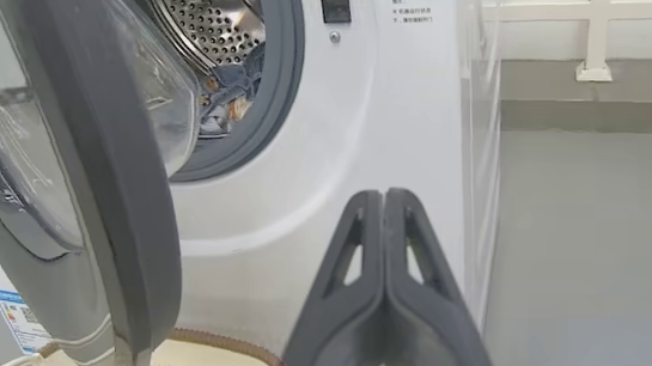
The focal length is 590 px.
The camera is separated from point <465, 23> by 415 mm.
Of point <543, 35> and point <238, 290>, the more distant from the viewpoint is point <543, 35>.
The camera depth at point <272, 205> is 546 mm.
Between point <272, 205> and point <238, 290>, the distance is 105 mm.
